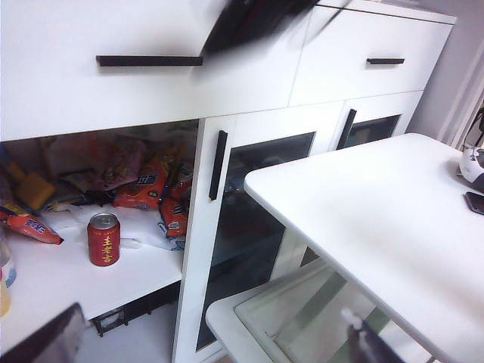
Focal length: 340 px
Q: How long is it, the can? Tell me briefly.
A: 0.121 m, roughly.
